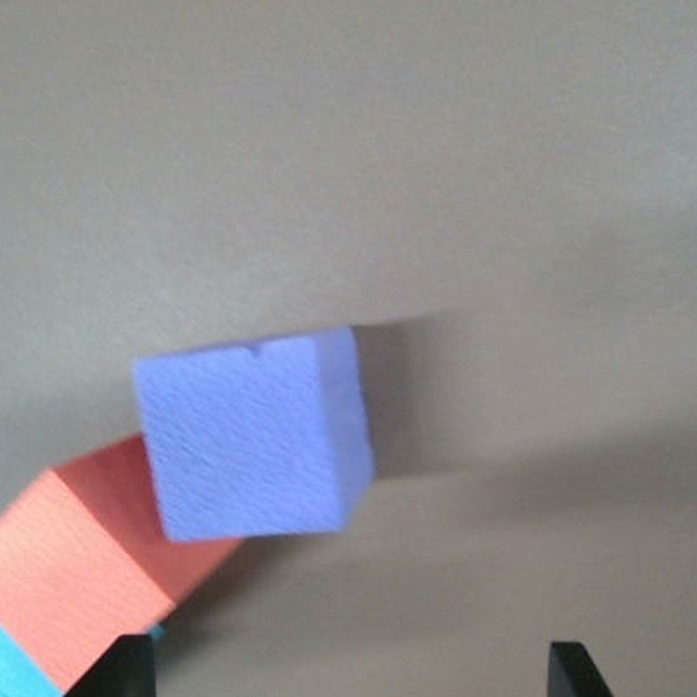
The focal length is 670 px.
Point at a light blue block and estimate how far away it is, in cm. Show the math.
Pixel: (256, 436)
Edge pixels: (242, 345), (272, 533)
Span in the image = √((272 - 242)² + (533 - 345)²) = 190 px
Physical span ≈ 5.8 cm
Distance = focal length × physical span / span in the image = 670 × 5.8 / 190 = 20.5 cm
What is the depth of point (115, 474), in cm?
23.6
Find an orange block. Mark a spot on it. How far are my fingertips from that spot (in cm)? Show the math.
Where the fingertips would meet: pixel (352, 675), depth ≈ 16.4 cm
Orange block: pixel (75, 569), depth ≈ 21.9 cm
Forward = object depth - fingertip depth = 21.9 - 16.4 = 5.5 cm
Right of the fingertips ≈ -9.5 cm
Down from the fingertips ≈ -1.4 cm
Distance = √(forward² + right² + down²) = √(5.5² + (-9.5)² + (-1.4)²) = 11.1 cm
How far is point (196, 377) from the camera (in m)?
0.201
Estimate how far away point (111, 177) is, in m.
0.253
